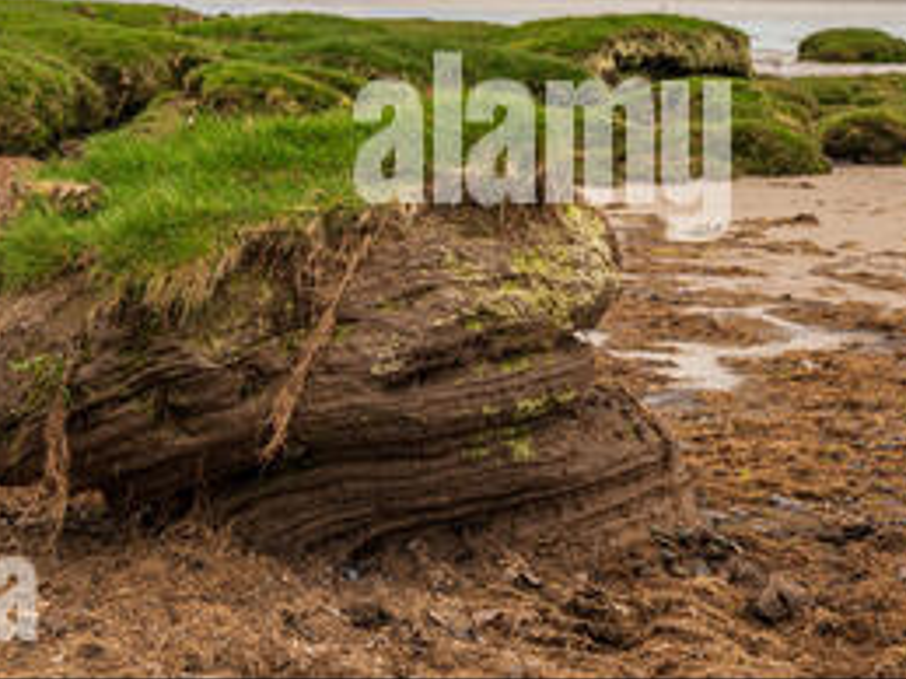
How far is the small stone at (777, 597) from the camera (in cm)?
522.3
